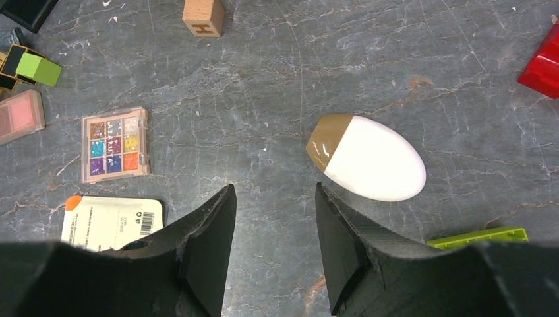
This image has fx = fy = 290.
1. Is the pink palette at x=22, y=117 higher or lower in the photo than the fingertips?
higher
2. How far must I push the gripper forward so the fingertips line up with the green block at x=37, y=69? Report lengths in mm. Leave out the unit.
184
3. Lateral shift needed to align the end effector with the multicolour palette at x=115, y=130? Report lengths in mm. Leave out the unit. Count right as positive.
-168
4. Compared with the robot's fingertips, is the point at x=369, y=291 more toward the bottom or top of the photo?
bottom
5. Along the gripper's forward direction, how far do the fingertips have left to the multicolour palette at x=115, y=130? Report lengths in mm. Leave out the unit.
128
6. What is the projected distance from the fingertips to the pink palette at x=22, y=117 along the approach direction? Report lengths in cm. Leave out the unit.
15.0
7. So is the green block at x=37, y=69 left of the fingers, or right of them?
left
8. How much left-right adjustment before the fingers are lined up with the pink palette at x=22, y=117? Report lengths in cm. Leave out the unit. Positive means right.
-28.0
